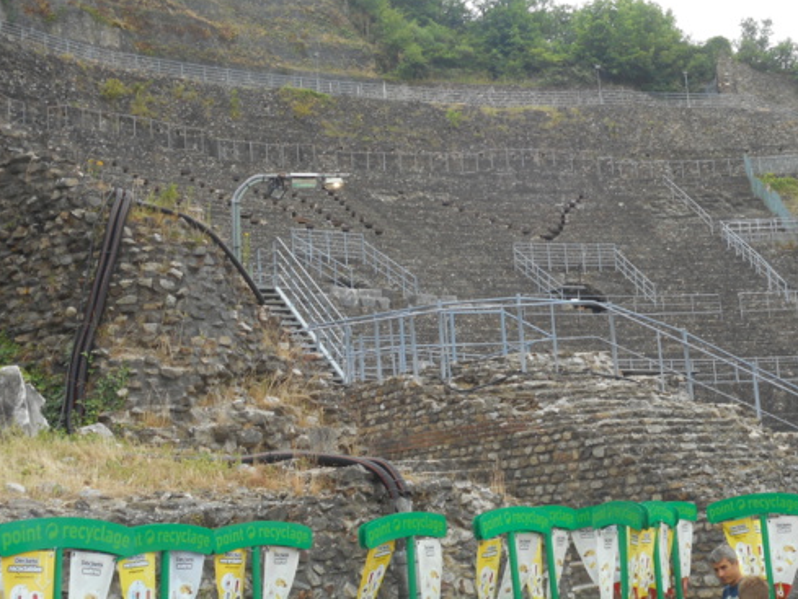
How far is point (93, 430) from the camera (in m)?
12.555
